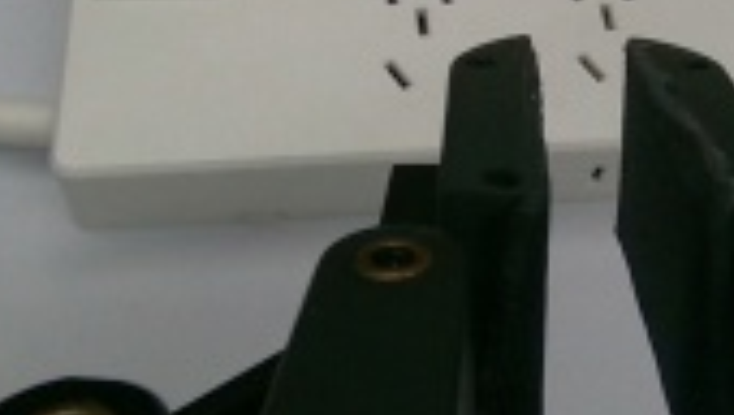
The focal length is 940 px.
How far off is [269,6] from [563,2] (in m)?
0.068

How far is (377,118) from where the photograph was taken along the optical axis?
202 mm

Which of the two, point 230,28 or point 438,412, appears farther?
point 230,28

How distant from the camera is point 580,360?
0.654 ft

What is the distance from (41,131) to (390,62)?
0.077 meters

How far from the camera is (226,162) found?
198mm

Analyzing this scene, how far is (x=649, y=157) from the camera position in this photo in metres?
0.095

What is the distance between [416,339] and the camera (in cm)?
6.8

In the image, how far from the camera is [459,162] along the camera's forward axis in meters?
0.086

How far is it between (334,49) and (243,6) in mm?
23

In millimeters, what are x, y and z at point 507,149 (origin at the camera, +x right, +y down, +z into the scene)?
(13, -5, 87)

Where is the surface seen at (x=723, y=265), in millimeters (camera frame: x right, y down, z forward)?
(31, 5, 79)

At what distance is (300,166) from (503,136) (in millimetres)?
113

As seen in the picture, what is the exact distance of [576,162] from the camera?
203mm

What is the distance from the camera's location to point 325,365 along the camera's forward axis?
0.067 metres

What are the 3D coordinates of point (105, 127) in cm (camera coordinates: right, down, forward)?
(-5.2, -1.7, 20.1)

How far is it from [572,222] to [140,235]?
0.313 ft

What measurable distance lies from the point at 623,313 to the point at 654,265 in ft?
0.375

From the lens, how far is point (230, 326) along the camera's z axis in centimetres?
20.5
